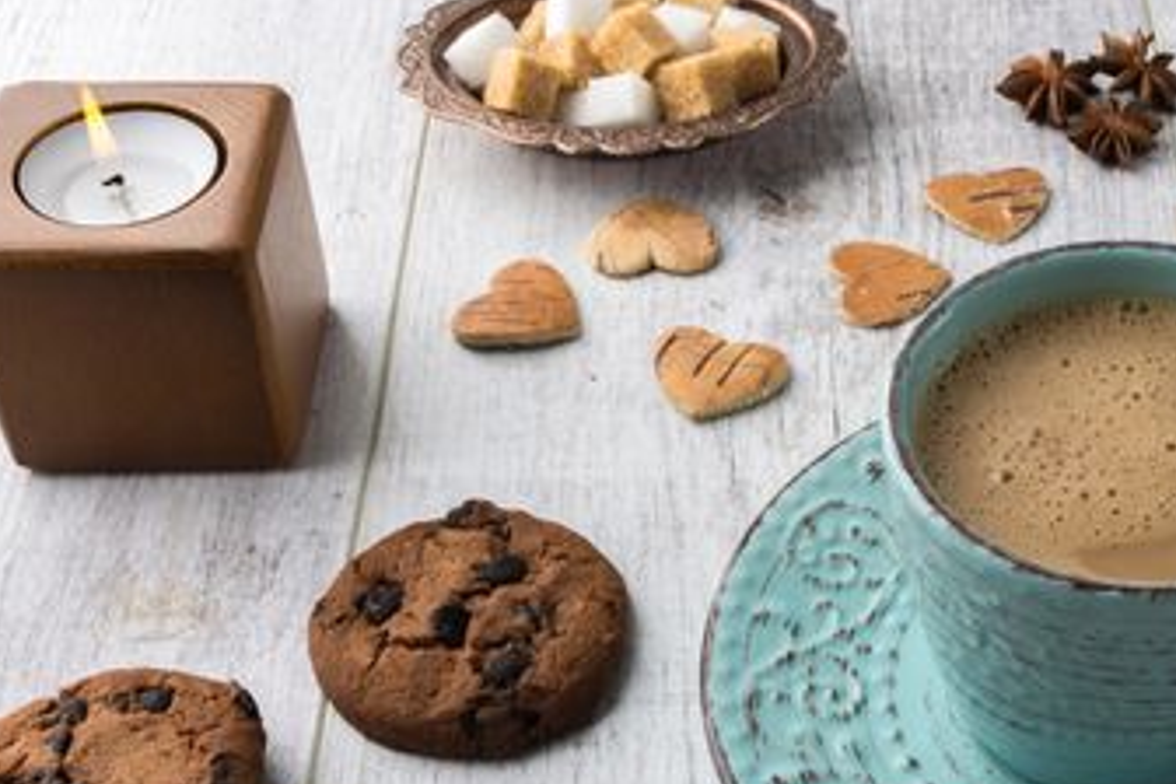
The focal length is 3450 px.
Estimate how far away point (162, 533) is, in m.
0.738
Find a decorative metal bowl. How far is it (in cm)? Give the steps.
Location: (631, 141)
Edge pixels: (400, 64), (845, 54)
Apparent size = sqrt((845 - 400)**2 + (64 - 54)**2) = 445 px
Actual size ~ 10.8 cm
Distance from the camera = focal length * actual size / apparent size = 3450 * 10.8 / 445 = 83.7 cm
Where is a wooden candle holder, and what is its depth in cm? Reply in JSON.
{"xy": [145, 295], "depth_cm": 71.3}
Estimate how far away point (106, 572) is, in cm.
73.0
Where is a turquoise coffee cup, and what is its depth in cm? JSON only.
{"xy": [1097, 635], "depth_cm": 60.8}
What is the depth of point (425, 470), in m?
0.751
